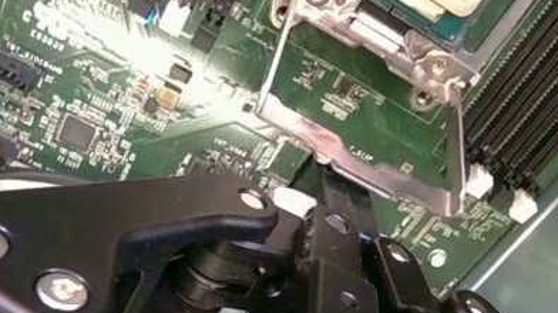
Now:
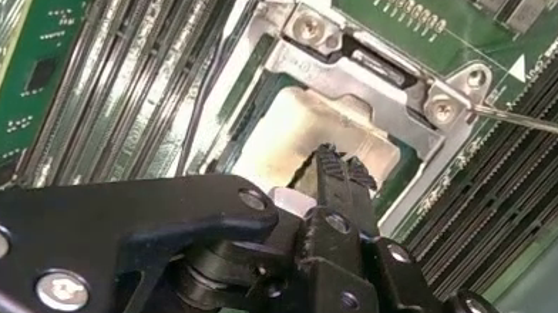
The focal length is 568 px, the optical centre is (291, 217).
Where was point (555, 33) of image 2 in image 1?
out of view
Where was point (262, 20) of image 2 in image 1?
out of view
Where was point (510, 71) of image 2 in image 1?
out of view
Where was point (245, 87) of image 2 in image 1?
out of view
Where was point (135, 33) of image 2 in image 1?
out of view
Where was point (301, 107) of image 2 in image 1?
out of view
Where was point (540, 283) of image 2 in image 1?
out of view
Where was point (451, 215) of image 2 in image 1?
out of view
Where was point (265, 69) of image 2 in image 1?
out of view
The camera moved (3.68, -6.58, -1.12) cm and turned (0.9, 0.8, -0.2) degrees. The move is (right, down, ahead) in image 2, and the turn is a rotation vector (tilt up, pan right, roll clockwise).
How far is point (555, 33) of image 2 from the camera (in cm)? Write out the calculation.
Match in image 1: out of view, so can't triangulate
Estimated depth ~ 16.1 cm
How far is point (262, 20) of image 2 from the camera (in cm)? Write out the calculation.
Match in image 1: out of view, so can't triangulate
Estimated depth ~ 15.7 cm
